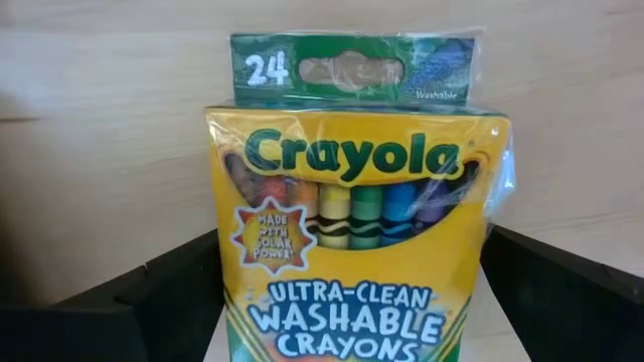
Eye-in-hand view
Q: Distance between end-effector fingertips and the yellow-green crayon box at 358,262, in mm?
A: Around 29 mm
